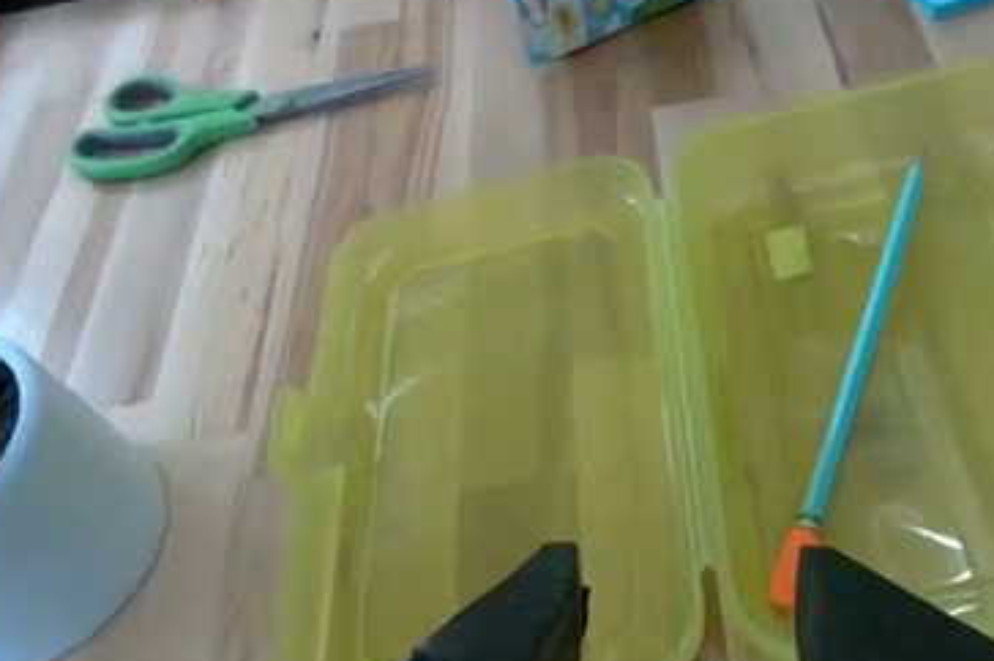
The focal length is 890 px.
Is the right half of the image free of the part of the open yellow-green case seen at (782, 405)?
No
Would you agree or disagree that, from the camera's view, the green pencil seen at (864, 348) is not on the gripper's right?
Disagree
